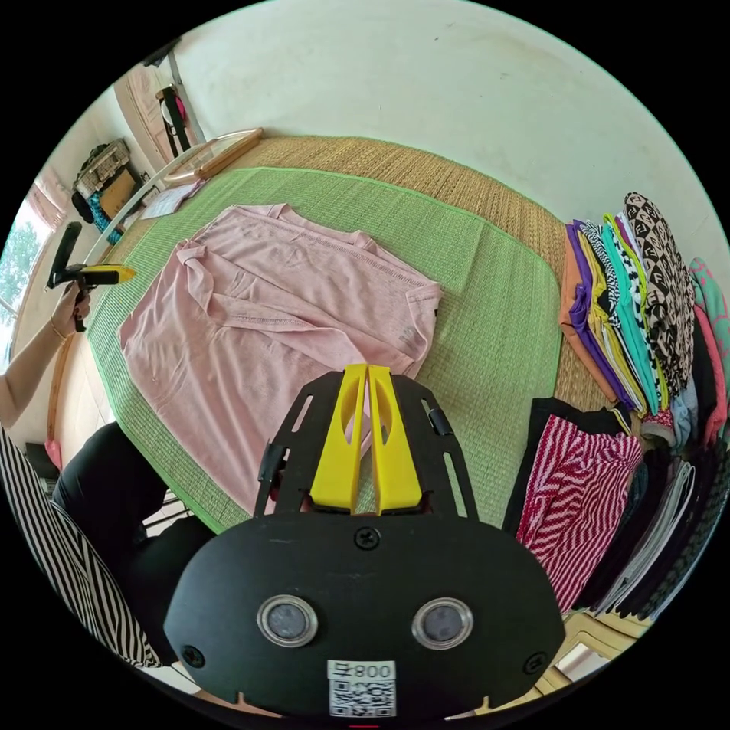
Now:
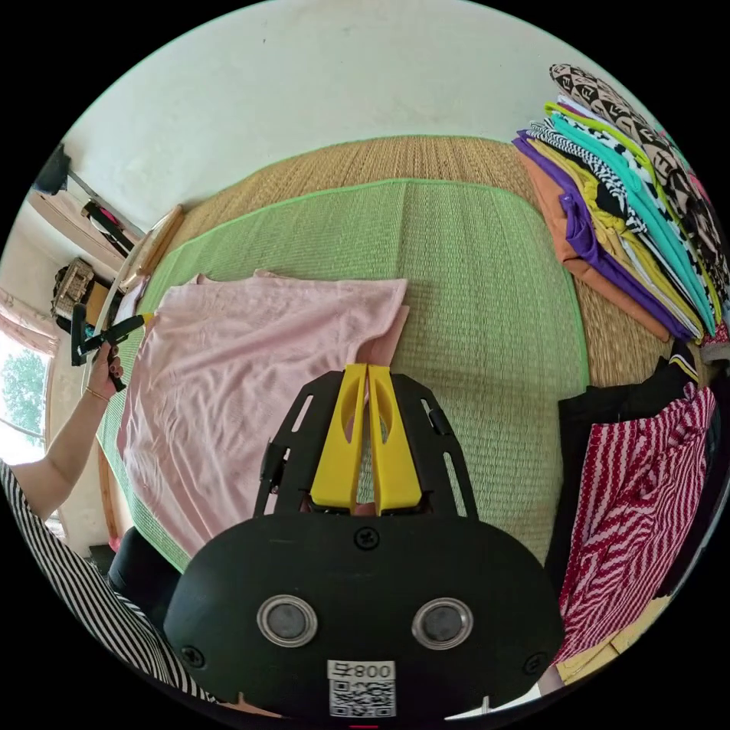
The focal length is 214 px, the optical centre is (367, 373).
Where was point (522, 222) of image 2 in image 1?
[546, 288]
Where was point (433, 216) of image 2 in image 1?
[494, 258]
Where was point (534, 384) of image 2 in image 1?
[521, 384]
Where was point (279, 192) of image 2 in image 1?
[378, 171]
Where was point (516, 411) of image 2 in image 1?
[509, 394]
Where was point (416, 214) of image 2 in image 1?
[484, 251]
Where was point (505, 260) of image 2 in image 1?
[527, 308]
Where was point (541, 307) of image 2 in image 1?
[537, 344]
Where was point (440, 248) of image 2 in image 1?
[492, 282]
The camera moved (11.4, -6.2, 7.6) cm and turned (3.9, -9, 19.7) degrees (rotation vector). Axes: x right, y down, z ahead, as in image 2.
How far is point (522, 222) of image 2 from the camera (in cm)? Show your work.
Same point in image 1: (546, 288)
Lens distortion: too large to triangulate
Estimated depth ≈ 19.3 cm
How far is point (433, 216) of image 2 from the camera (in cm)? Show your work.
Same point in image 1: (494, 258)
Lens distortion: too large to triangulate
Estimated depth ≈ 22.7 cm
